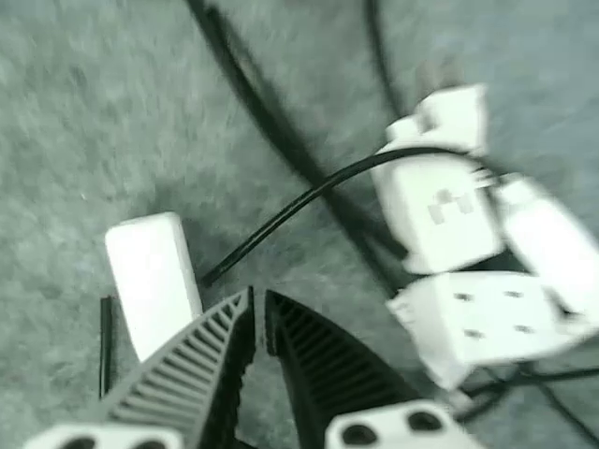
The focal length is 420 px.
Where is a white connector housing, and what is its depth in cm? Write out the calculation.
Position in the image: (146, 247)
Opposite edges: (119, 294), (193, 276)
Apparent span = sqrt((193 - 119)^2 + (294 - 276)^2) = 76 px
Actual span: about 2.3 cm
Distance from the camera = focal length * actual span / apparent span = 420 * 2.3 / 76 = 12.7 cm
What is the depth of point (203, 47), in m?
0.15
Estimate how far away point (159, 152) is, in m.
0.15
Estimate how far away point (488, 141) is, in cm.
17.6
